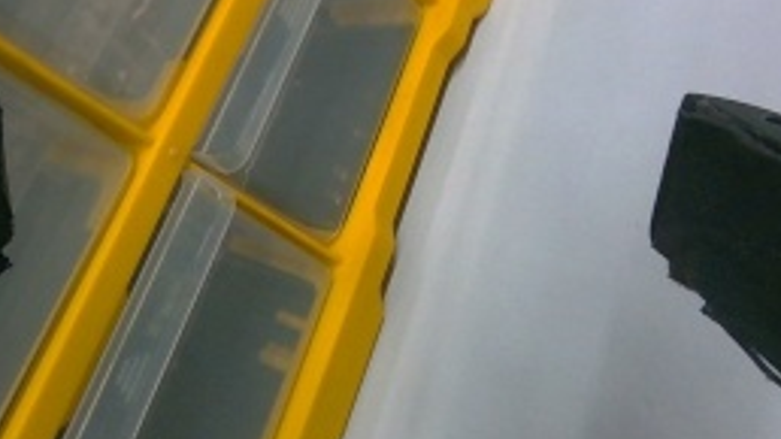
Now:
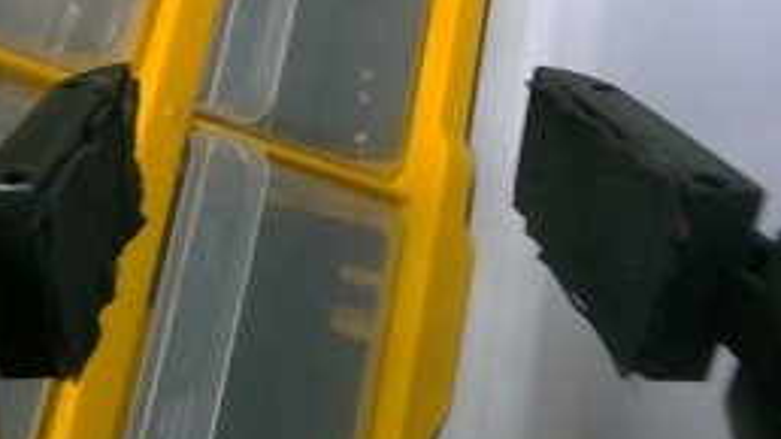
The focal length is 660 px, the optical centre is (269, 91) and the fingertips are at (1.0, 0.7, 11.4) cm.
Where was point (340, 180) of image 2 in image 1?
[290, 236]
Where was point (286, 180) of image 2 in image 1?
[247, 226]
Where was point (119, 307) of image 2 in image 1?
[104, 291]
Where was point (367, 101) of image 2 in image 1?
[324, 179]
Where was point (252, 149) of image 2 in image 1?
[226, 194]
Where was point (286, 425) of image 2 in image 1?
[207, 422]
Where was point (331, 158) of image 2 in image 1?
[286, 218]
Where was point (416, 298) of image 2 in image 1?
[328, 342]
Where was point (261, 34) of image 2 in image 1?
[249, 109]
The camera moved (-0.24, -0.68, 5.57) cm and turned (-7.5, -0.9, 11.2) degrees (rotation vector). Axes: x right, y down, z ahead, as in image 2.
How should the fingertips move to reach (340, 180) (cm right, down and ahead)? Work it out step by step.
Same point in image 1: (290, 236)
Lens distortion: small
Without the rotation = (290, 236) rotated by (7.5, 0.9, -11.2) degrees = (319, 140)
Shift in y = 140 − 180 = -40 px
Pixels from centre = 140 − 91 = 49 px
Depth = (focal length × move down − pixels from centre × move ahead) ÷ shift = (660 × (-0.68) − 49 × 5.57) ÷ (-40) = (-448.8 − 272.93) ÷ (-40) = -721.73 ÷ (-40) = 18.0 cm
Right of the camera = (x − centre x) × depth ÷ focal length = (340 − 269) × 18.0 ÷ 660 = 1.9 cm
Down from the camera = (y − centre y) × depth ÷ focal length = (180 − 91) × 18.0 ÷ 660 = 2.4 cm
Offset = (right, down, depth) − fingertips = (1.9, 2.4, 18.0) − (1.0, 0.7, 11.4) = (0.9, 1.7, 6.6) cm
If I closed now, would that point be between the fingertips? no
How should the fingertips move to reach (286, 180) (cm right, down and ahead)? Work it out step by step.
Same point in image 1: (247, 226)
Lens distortion: small
Without the rotation = (247, 226) rotated by (7.5, 0.9, -11.2) degrees = (275, 139)
Shift in y = 139 − 180 = -41 px
Pixels from centre = 139 − 91 = 48 px
Depth = (focal length × move down − pixels from centre × move ahead) ÷ shift = (660 × (-0.68) − 48 × 5.57) ÷ (-41) = (-448.8 − 267.36) ÷ (-41) = -716.16 ÷ (-41) = 17.5 cm
Right of the camera = (x − centre x) × depth ÷ focal length = (286 − 269) × 17.5 ÷ 660 = 0.5 cm
Down from the camera = (y − centre y) × depth ÷ focal length = (180 − 91) × 17.5 ÷ 660 = 2.4 cm
Offset = (right, down, depth) − fingertips = (0.5, 2.4, 17.5) − (1.0, 0.7, 11.4) = (-0.5, 1.7, 6.1) cm
If I closed now, would that point be between the fingertips? no
